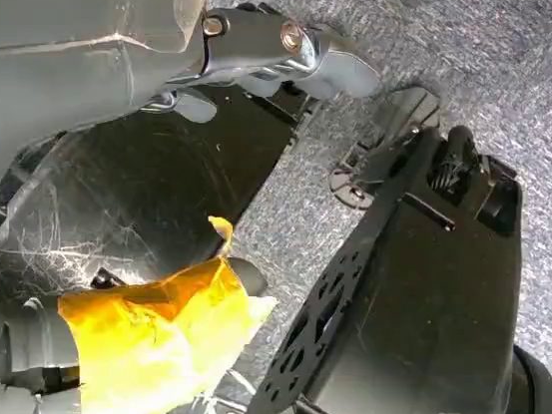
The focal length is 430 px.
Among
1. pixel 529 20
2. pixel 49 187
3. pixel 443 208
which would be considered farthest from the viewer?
pixel 529 20

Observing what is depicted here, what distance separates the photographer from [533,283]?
2.264 feet

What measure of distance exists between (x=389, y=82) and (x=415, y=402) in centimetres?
52.0

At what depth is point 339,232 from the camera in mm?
752

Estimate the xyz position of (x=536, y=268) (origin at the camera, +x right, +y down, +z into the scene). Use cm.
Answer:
(41.3, 9.8, 67.8)

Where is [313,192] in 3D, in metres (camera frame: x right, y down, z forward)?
(0.064, -0.026, 0.731)

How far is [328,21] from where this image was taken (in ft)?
2.03

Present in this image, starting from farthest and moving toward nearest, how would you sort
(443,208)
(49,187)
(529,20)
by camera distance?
(529,20) > (443,208) > (49,187)

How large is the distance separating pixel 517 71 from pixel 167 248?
0.57m

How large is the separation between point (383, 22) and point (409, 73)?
0.08 meters

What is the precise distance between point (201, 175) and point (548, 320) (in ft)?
2.37

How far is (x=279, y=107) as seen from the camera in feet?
0.85

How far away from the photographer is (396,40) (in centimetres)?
60.4

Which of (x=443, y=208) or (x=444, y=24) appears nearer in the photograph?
(x=443, y=208)

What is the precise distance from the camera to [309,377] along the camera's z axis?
201mm

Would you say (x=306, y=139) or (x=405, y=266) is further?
(x=306, y=139)

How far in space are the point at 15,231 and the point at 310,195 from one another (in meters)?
0.58

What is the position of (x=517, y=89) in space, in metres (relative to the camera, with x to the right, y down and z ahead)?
(0.331, -0.162, 0.583)

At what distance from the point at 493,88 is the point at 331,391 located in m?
0.54

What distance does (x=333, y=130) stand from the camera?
67.6 centimetres

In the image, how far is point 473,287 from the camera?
238mm

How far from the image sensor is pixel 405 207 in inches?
10.18

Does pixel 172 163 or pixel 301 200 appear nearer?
pixel 172 163
